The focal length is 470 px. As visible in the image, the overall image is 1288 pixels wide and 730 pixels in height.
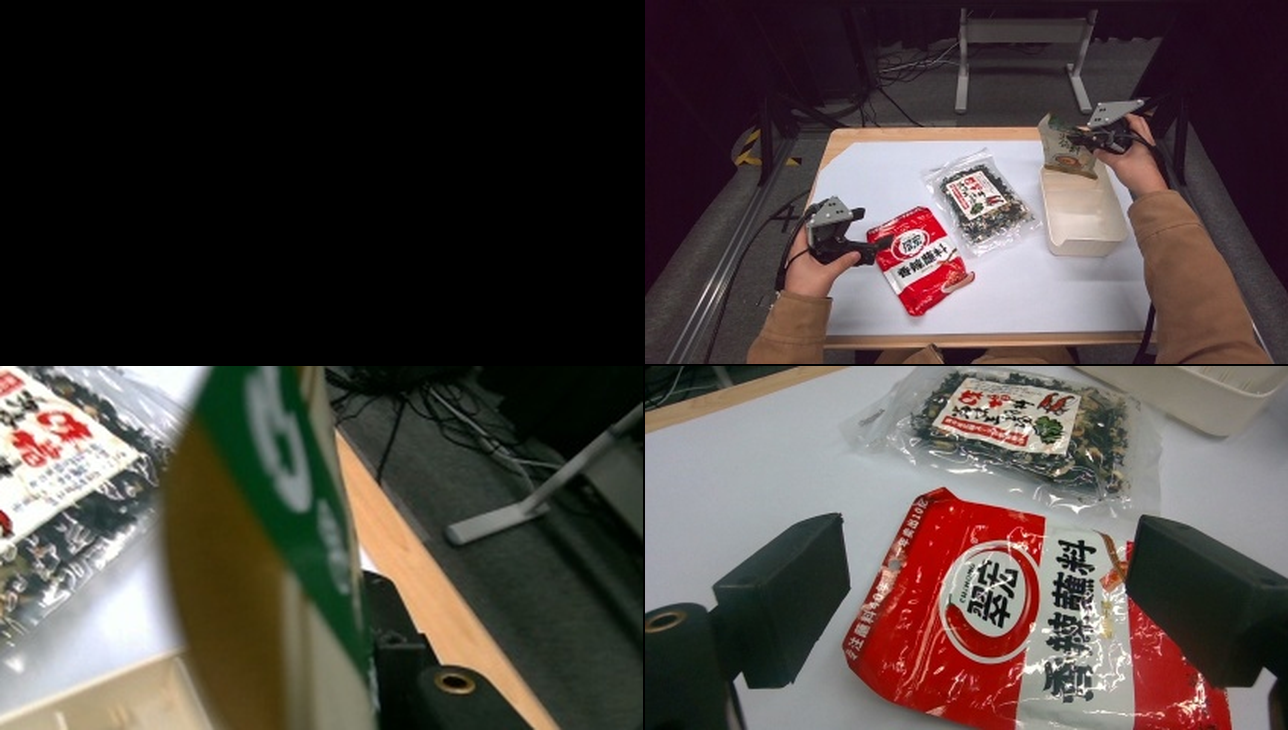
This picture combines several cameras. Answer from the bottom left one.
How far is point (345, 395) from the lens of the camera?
64.01 inches

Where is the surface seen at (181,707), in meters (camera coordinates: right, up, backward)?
(-0.071, -0.080, -0.229)

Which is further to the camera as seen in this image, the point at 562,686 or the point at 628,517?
the point at 628,517

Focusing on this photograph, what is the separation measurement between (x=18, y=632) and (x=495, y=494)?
1635mm

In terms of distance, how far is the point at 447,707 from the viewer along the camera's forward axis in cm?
6.5

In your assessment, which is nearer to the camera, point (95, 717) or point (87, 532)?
point (95, 717)

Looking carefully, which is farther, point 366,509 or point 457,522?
point 457,522

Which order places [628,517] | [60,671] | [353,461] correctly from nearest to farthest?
[60,671]
[353,461]
[628,517]

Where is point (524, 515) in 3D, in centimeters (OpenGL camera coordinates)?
(67.1, 10.6, -158.7)

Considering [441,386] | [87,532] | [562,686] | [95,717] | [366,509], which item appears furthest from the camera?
[441,386]

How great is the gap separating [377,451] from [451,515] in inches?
12.24

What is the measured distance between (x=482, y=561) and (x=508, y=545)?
0.490 ft

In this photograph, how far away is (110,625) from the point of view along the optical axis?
0.806 feet

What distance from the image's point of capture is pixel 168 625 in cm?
25.8

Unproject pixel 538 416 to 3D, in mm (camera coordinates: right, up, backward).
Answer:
(837, 505, -1864)

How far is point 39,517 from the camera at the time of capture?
23.9 centimetres

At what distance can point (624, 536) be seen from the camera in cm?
180.4

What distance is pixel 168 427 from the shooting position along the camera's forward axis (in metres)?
0.324

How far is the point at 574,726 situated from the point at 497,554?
532 mm

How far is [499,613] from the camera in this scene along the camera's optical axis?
1.352 m

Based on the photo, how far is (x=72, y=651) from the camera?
0.757ft

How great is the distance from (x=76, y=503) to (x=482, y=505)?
1501 mm

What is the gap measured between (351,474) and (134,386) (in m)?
0.184
